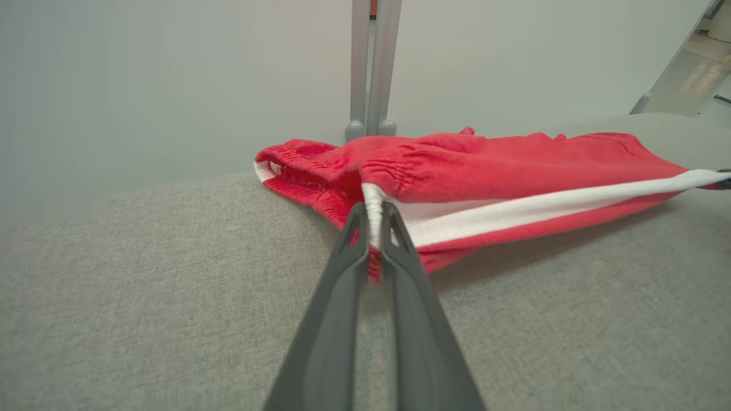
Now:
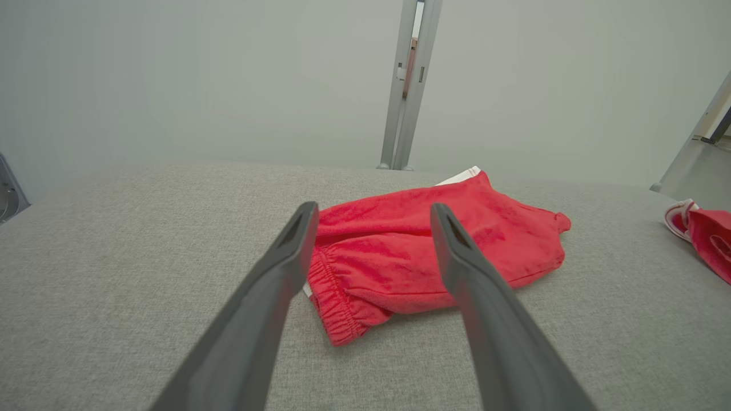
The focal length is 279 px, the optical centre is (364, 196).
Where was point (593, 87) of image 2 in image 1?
out of view
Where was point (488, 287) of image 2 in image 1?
on the gripper
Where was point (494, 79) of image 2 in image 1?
out of view
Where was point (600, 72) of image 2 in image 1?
out of view
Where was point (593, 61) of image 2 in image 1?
out of view
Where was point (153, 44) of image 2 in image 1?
out of view
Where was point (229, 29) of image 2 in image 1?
out of view
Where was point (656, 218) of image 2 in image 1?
out of view
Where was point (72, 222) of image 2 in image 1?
out of view
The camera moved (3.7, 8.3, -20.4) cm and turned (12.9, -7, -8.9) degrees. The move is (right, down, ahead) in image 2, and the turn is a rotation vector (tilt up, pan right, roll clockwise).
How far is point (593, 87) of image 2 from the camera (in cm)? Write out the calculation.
In image 1: out of view, so can't triangulate
Depth ≈ 72.6 cm
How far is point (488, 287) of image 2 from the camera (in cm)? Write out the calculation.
In image 1: it moves with the camera, so can't triangulate
Depth ≈ 7.1 cm
